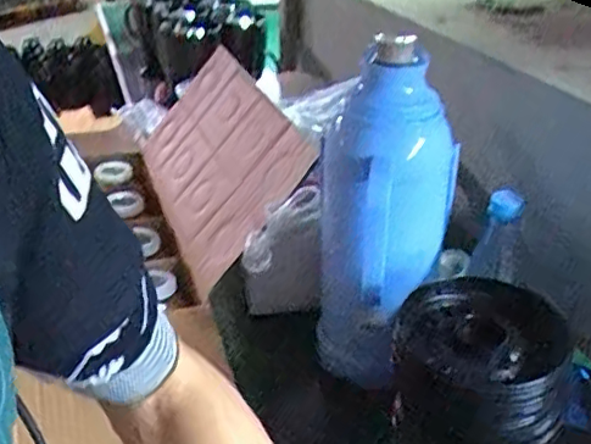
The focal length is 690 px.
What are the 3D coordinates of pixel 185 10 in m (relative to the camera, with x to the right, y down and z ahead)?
(-0.251, -0.484, 1.587)

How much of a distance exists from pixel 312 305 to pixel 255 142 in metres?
0.238

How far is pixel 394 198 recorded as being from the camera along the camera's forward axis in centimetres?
65.6

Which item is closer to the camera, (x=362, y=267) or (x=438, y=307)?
(x=438, y=307)

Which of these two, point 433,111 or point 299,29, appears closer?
point 433,111

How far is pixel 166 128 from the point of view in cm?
109.6

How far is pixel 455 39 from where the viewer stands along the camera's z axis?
1.086 meters

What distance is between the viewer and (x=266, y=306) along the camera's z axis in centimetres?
86.3

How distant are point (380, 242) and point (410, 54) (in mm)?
183

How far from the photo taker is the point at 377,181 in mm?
650

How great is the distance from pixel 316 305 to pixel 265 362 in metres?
0.133

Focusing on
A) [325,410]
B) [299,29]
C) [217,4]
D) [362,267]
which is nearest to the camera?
[362,267]

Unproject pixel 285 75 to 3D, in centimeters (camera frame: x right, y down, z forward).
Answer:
(-2.0, -29.6, 139.6)

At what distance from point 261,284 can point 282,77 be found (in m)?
0.661

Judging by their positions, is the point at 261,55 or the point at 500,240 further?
the point at 261,55

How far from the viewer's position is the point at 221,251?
85.4cm

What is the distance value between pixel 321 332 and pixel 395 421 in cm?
14.9

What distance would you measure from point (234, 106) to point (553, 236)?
0.501 m

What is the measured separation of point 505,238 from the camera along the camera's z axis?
72.8 cm

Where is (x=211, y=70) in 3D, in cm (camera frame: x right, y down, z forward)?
(-12.9, -23.4, 106.7)

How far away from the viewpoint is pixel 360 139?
2.224 feet

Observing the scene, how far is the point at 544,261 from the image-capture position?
68.9cm

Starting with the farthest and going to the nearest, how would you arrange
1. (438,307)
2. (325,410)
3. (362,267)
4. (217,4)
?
(217,4)
(325,410)
(362,267)
(438,307)
